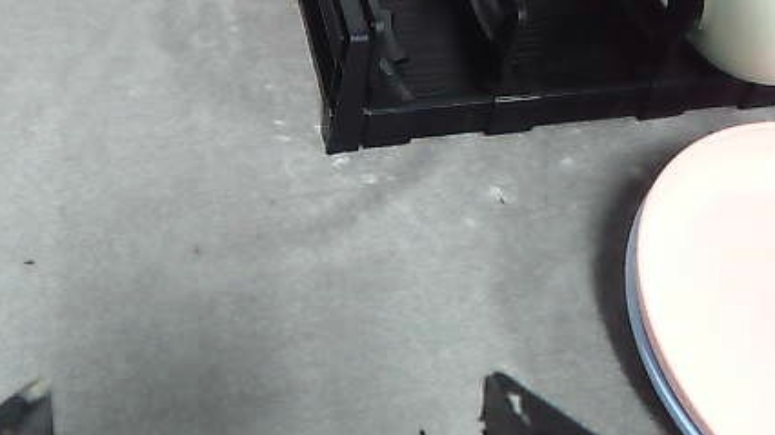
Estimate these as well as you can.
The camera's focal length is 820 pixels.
From the end effector fingertips to the pink plate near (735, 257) it is 0.323 m.
